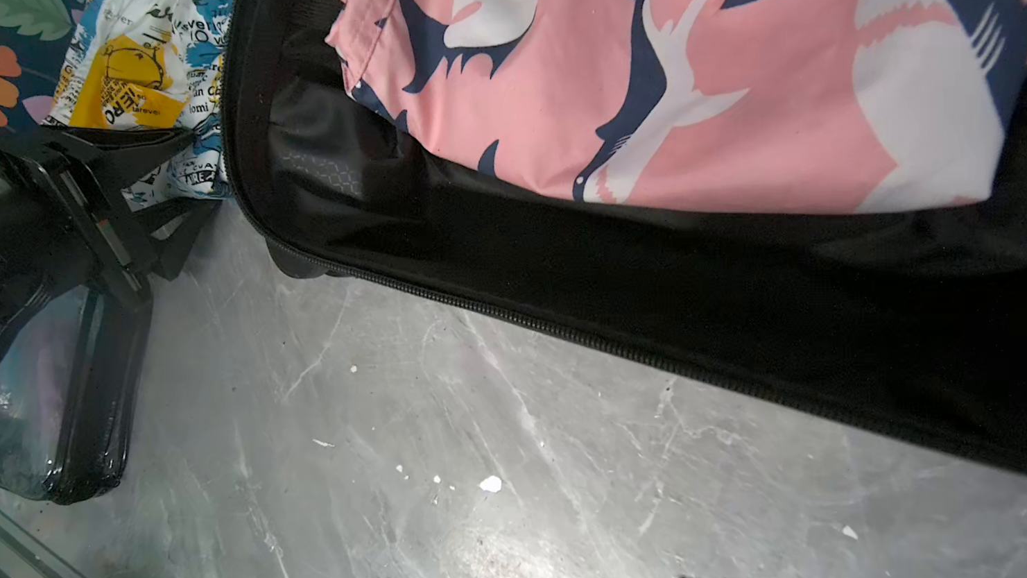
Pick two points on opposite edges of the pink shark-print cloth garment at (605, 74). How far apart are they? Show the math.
Physical span ~ 26.0 cm
Endpoints: (344, 74), (1025, 74)
Span in the image = 1025 - 344 = 681 px
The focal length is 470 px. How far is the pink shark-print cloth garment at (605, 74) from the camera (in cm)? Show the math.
Distance = focal length * physical span / span in the image = 470 * 26.0 / 681 = 17.9 cm
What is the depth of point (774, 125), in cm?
17.4
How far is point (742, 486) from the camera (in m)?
0.227
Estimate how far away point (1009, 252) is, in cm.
16.9
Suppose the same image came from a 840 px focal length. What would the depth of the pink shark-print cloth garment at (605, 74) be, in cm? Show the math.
Distance = focal length * physical span / span in the image = 840 * 26.0 / 681 = 32.1 cm
